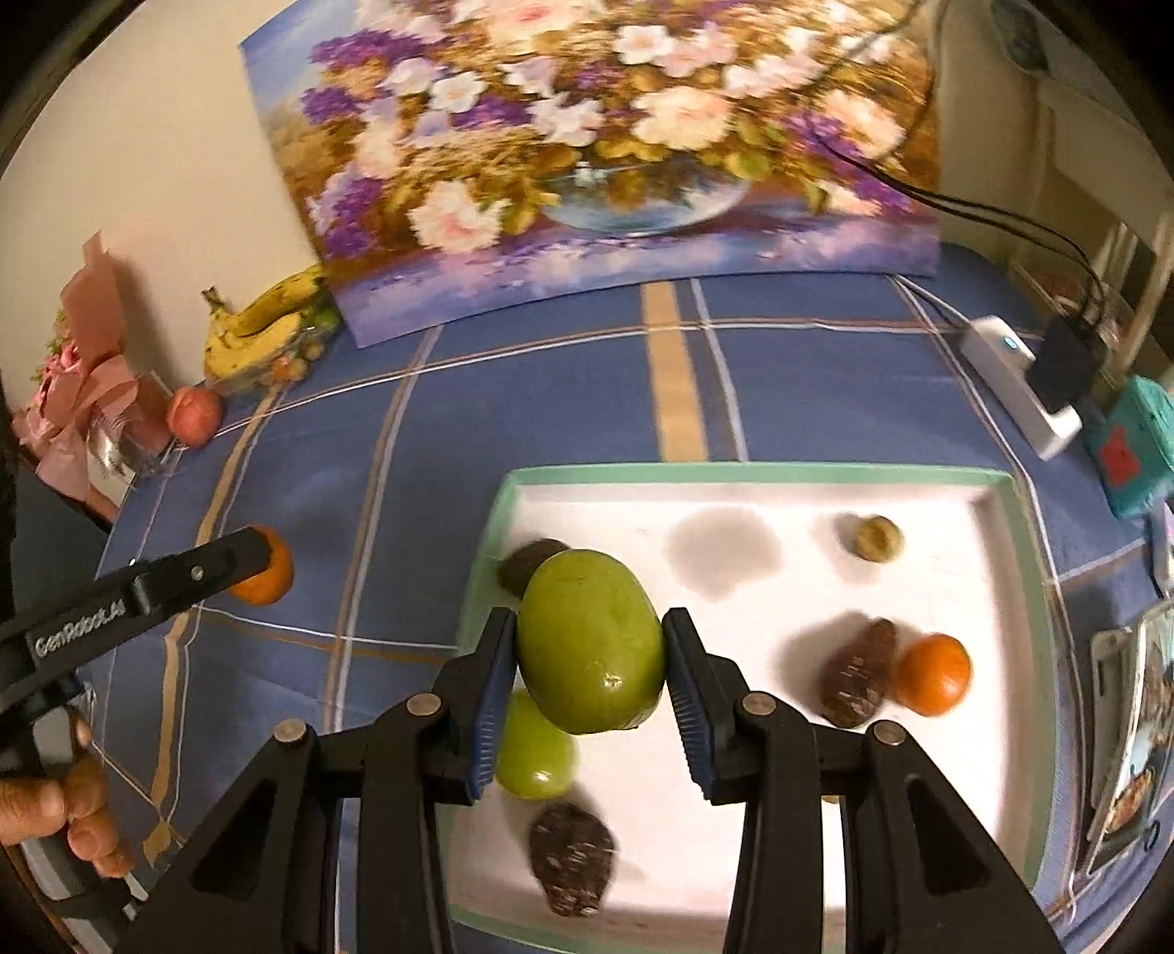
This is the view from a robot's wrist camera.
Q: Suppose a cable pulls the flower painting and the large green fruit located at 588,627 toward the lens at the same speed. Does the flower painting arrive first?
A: no
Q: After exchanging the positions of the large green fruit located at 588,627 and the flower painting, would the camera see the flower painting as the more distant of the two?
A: no
